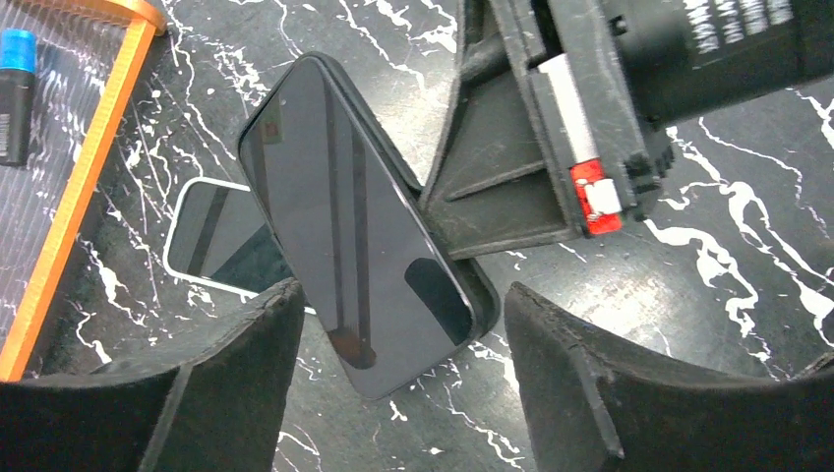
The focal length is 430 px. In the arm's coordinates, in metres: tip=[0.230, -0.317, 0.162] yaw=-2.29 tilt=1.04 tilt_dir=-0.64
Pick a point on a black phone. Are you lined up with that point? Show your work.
Black phone: at (403, 302)
Going straight down, the gripper lands at: (409, 292)
Offset right in the picture ≈ -0.003 m
Offset up in the picture ≈ -0.004 m
Picture right, in the arm's axes = (cos(yaw), sin(yaw)) = (cos(-2.29), sin(-2.29)) = (-0.659, -0.752)
Picture up, in the arm's axes = (-sin(yaw), cos(yaw)) = (0.752, -0.659)
Move = offset right × picture right + offset up × picture up = -0.003 × (-0.659, -0.752) + (-0.004) × (0.752, -0.659) = (-0.001, 0.005) m
Target = tip + move = (0.230, -0.317) + (-0.001, 0.005) = (0.229, -0.312) m
Length of the move = √((-0.001)² + 0.005²) = 0.005 m
Lined up (within 0.02 m)? 0.005 < 0.02, so yes
